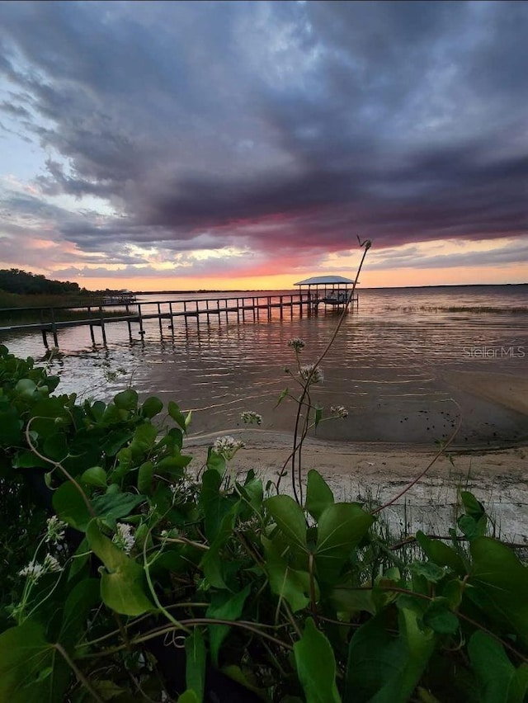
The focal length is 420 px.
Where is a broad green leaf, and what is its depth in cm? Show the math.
Position in the image: (119, 576)
Opposite edges: (90, 522), (139, 614)
Size in the image = √((139 - 90)² + (614 - 522)²) = 104 px
Physical size ≈ 9.2 cm
Depth = focal length × physical size / size in the image = 420 × 9.2 / 104 = 37.2 cm
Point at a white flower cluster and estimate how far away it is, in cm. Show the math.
Position in the image: (40, 568)
Opposite edges: (19, 575), (58, 562)
Size in the image = √((58 - 19)² + (575 - 562)²) = 41 px
Physical size ≈ 4.2 cm
Depth = focal length × physical size / size in the image = 420 × 4.2 / 41 = 43.0 cm
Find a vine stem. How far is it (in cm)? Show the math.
Position in the image: (308, 380)
Opposite edges: (296, 499), (365, 239)
Size in the image = √((365 - 296)² + (499 - 239)²) = 269 px
Physical size ≈ 47.1 cm
Depth = focal length × physical size / size in the image = 420 × 47.1 / 269 = 73.5 cm
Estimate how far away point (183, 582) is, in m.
0.478
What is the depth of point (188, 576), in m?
0.480
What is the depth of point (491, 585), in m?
0.379
